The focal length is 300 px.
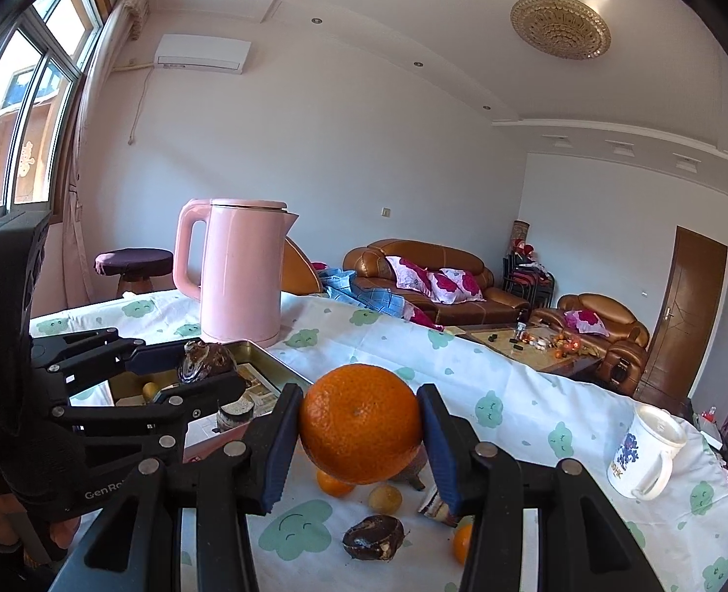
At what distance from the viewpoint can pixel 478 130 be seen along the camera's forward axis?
341.6cm

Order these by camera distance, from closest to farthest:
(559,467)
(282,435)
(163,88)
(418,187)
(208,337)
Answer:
(559,467), (282,435), (208,337), (163,88), (418,187)

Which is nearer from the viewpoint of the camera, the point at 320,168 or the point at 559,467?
the point at 559,467

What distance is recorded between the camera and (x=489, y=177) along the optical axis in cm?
373.2

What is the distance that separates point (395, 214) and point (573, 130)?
2665 mm

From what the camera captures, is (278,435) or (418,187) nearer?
(278,435)

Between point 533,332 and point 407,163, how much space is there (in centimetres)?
213.5

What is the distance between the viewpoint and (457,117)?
319.2cm

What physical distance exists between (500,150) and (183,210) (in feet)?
14.780

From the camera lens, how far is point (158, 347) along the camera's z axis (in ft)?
0.492

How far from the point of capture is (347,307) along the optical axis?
54.7 centimetres

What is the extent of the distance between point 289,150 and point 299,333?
236.0cm

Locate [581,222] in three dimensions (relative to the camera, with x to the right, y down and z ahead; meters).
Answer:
(3.089, -1.089, 3.378)

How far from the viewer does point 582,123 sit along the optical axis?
2.463 m

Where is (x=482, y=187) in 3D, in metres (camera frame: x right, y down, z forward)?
(1.611, -1.488, 3.704)

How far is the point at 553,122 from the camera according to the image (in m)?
2.787

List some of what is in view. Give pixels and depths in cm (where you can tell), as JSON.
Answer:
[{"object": "pale yellow fruit", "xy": [385, 498], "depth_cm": 19.8}, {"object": "white mug", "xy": [648, 458]}]

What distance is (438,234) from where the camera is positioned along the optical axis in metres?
3.497
